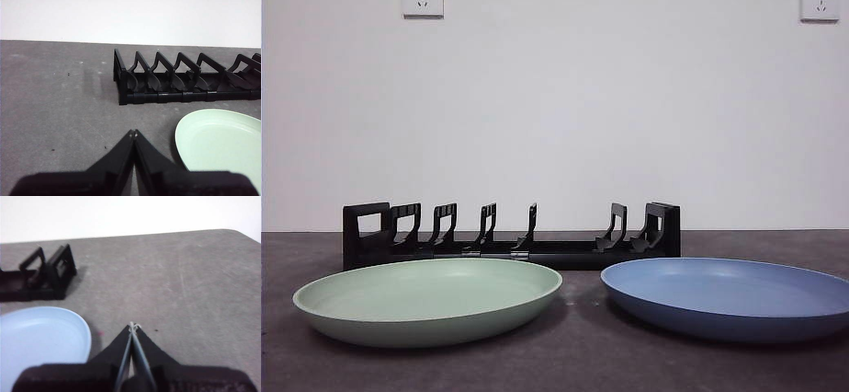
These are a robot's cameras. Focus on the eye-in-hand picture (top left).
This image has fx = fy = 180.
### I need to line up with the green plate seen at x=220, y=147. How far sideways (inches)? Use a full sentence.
Measured left/right from the fingertips, the green plate seen at x=220, y=147 sits 5.4 in right.

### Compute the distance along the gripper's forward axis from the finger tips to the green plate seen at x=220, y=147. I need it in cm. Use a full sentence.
The forward distance from the fingertips along the tool axis to the green plate seen at x=220, y=147 is 13.4 cm.

